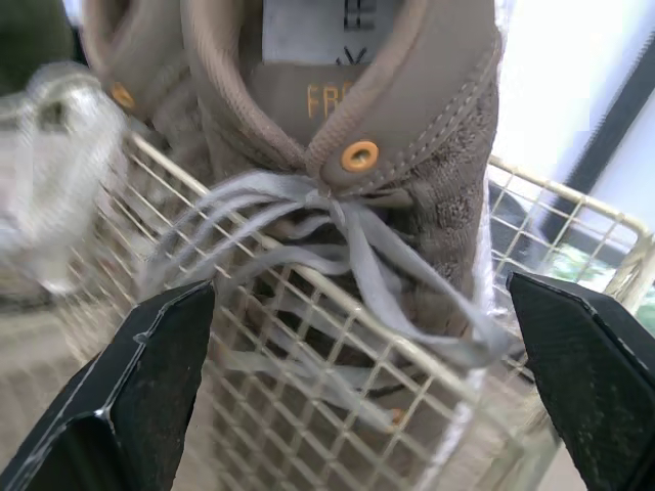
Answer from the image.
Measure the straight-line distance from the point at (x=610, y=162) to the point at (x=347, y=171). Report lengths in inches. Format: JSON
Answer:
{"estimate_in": 30.5}
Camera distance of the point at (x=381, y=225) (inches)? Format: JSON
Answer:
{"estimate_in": 4.3}
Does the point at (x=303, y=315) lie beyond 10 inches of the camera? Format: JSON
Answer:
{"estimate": false}
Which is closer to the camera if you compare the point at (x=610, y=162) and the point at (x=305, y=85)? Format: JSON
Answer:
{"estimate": "point at (x=305, y=85)"}
